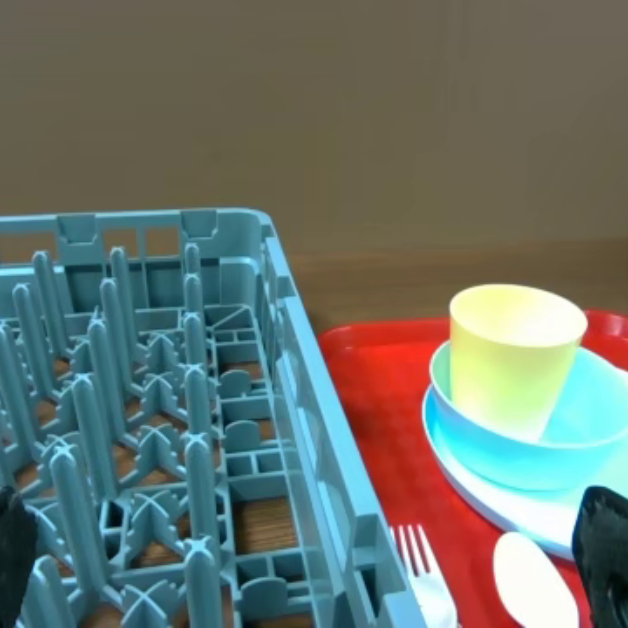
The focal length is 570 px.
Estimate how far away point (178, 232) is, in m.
0.455
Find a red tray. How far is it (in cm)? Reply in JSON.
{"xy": [375, 351], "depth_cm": 45.5}
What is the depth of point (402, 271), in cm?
59.6
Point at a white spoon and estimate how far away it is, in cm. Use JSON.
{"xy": [534, 592], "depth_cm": 26.5}
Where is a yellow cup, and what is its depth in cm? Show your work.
Location: (518, 325)
Edge pixels: (450, 333), (565, 378)
Apparent span = sqrt((565 - 450)**2 + (378 - 333)**2) = 123 px
Actual span ~ 6.8 cm
Distance from the camera = focal length * actual span / apparent span = 570 * 6.8 / 123 = 31.5 cm
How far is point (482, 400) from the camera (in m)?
0.330
